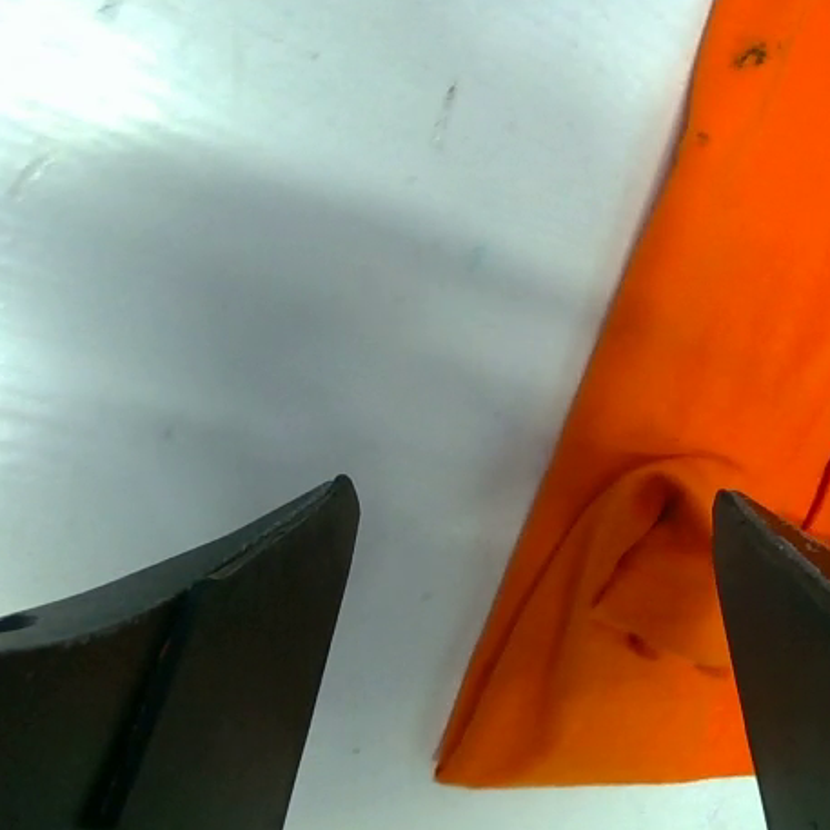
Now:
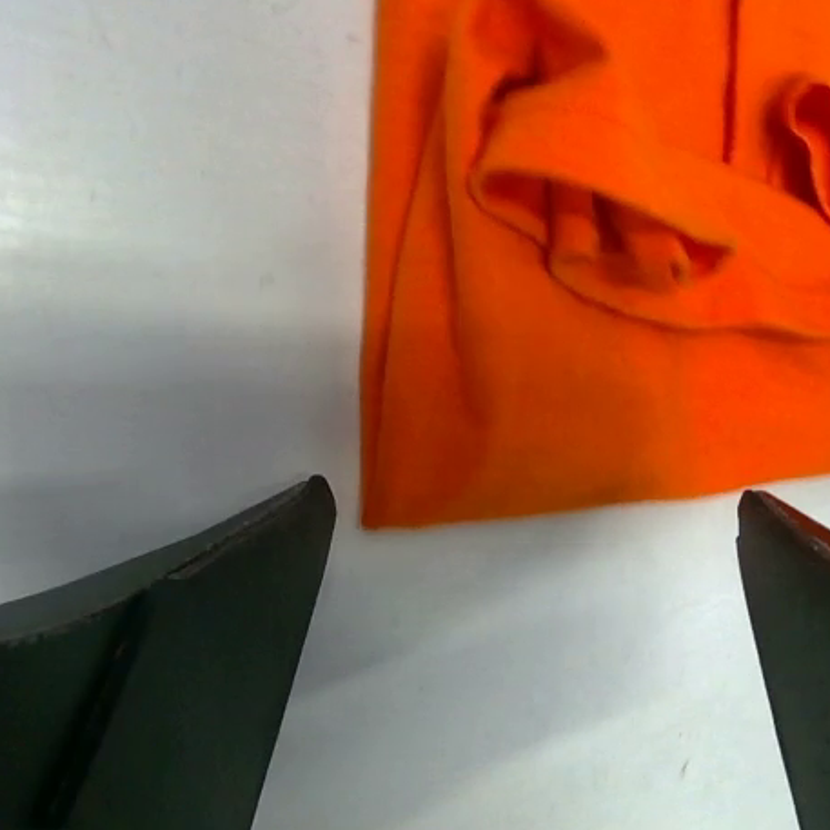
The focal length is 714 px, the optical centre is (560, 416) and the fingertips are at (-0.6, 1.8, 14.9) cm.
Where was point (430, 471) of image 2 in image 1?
[501, 756]
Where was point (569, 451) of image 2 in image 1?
[610, 749]
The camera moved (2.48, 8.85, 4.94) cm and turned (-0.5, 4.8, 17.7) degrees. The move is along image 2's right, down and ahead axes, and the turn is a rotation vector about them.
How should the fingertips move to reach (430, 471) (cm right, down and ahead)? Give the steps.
Match in image 1: (501, 756)
Lens distortion: small
Without the rotation = (501, 756) rotated by (0.5, -4.8, -17.7) degrees = (547, 761)
Shift in y = 761 - 471 = 290 px
Pixels from centre = 761 - 416 = 345 px
Depth = (focal length × move down - pixels from centre × move ahead) / shift = (714 × 8.85 - 345 × 4.94) / 290 = (6318.9 - 1704.3) / 290 = 4614.6 / 290 = 15.9 cm
Right of the camera = (x - centre x) × depth / focal length = (430 - 560) × 15.9 / 714 = -2.9 cm
Down from the camera = (y - centre y) × depth / focal length = (471 - 416) × 15.9 / 714 = 1.2 cm
Offset = (right, down, depth) - fingertips = (-2.9, 1.2, 15.9) - (-0.6, 1.8, 14.9) = (-2.3, -0.6, 1.0) cm
If I closed now, would that point be between the fingertips? maybe
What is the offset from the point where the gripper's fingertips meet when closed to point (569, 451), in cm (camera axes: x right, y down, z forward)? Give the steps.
Match in image 1: (610, 749)
Lens distortion: small
Without the rotation = (610, 749) rotated by (0.5, -4.8, -17.7) degrees = (648, 717)
Shift in y = 717 - 451 = 266 px
Pixels from centre = 717 - 416 = 301 px
Depth = (focal length × move down - pixels from centre × move ahead) / shift = (714 × 8.85 - 301 × 4.94) / 266 = (6318.9 - 1486.94) / 266 = 4831.96 / 266 = 18.2 cm
Right of the camera = (x - centre x) × depth / focal length = (569 - 560) × 18.2 / 714 = 0.2 cm
Down from the camera = (y - centre y) × depth / focal length = (451 - 416) × 18.2 / 714 = 0.9 cm
Offset = (right, down, depth) - fingertips = (0.2, 0.9, 18.2) - (-0.6, 1.8, 14.9) = (0.8, -0.9, 3.3) cm
If I closed now, would that point be between the fingertips? no
